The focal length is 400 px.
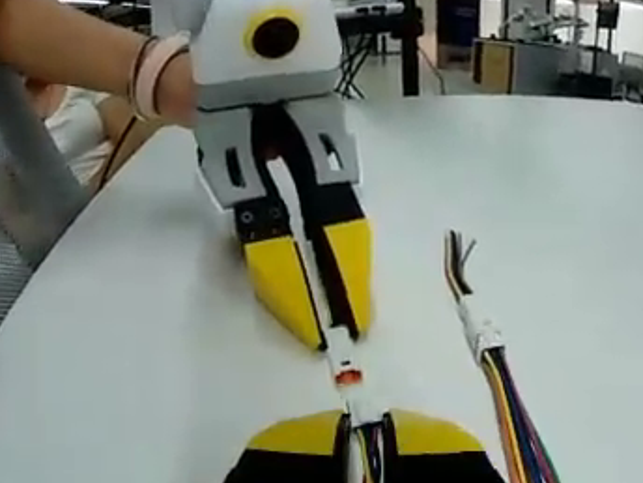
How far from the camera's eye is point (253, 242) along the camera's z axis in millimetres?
176

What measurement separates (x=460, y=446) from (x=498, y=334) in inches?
2.76

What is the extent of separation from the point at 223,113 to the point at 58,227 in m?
0.22

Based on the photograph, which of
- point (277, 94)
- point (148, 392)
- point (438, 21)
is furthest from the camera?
point (438, 21)

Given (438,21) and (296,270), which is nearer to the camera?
(296,270)

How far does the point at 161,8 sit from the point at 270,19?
643.5cm

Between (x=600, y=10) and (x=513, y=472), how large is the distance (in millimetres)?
5075

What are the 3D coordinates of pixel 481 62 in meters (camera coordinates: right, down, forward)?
(1.925, -2.213, 4.238)

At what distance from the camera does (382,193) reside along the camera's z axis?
28.8cm

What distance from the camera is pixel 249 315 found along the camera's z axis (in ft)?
0.60

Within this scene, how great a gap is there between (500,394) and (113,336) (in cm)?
17.6

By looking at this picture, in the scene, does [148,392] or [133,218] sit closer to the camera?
[148,392]

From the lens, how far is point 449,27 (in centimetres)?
510.0

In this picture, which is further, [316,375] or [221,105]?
[221,105]

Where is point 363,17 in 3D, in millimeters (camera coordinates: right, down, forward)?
(57, -338, 530)

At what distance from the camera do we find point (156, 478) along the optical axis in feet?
0.36

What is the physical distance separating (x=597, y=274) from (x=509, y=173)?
151 mm

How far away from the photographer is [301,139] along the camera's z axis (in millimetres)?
198

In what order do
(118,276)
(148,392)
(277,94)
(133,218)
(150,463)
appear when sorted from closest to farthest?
(150,463) < (148,392) < (277,94) < (118,276) < (133,218)

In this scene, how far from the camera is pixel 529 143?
0.38 meters

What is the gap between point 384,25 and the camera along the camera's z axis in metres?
0.57

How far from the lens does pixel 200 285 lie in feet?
0.68

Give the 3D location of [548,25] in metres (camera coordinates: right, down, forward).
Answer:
(2.744, -2.705, 3.780)
